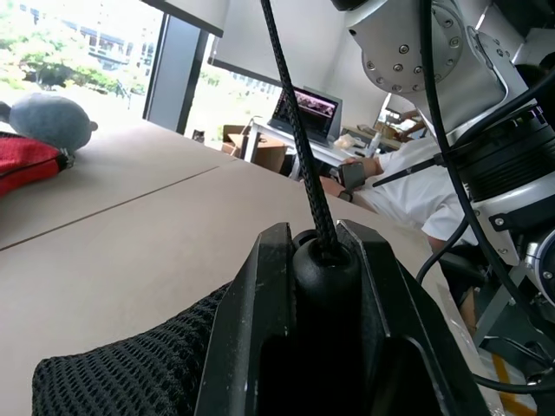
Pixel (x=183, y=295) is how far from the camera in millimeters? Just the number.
262
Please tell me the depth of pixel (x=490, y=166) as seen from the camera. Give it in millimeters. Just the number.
204
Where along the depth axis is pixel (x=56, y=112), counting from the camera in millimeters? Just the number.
386
